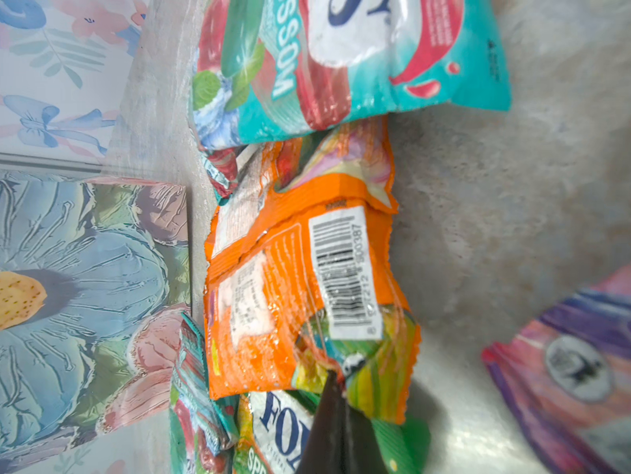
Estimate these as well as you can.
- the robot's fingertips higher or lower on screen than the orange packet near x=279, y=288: lower
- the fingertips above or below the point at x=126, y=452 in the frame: above
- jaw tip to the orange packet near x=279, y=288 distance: 1.6 in
